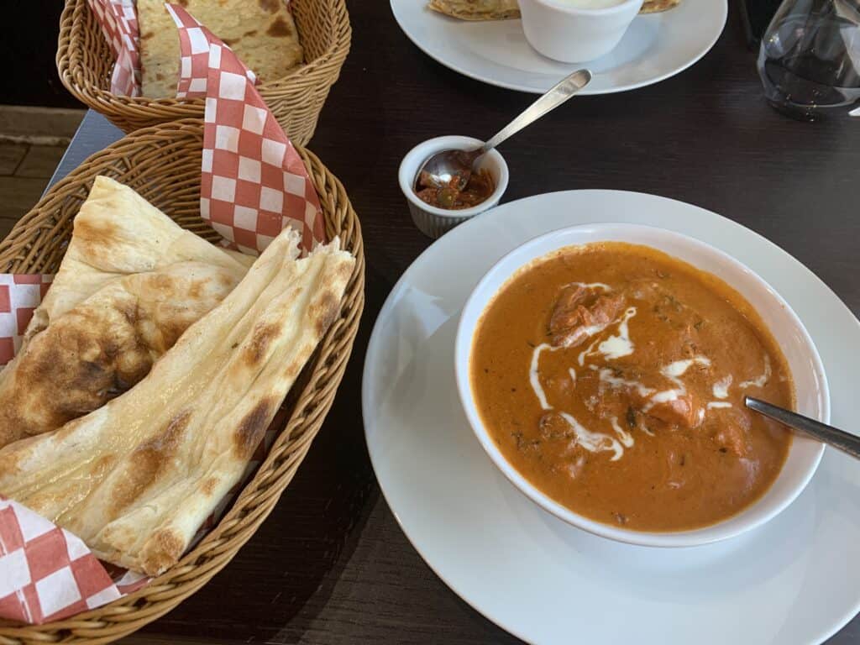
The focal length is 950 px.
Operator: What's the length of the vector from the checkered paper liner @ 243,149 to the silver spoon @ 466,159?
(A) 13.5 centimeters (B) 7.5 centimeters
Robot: A
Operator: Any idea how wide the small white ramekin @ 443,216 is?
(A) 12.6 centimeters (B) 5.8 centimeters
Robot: B
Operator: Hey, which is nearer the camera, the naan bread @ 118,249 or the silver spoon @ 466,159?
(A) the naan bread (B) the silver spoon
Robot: A
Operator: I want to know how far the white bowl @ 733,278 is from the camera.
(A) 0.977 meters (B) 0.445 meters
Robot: B
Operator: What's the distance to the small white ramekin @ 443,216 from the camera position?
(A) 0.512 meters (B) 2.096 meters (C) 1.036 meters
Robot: A
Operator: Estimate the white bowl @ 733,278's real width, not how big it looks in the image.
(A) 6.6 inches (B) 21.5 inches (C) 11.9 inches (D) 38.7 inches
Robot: A
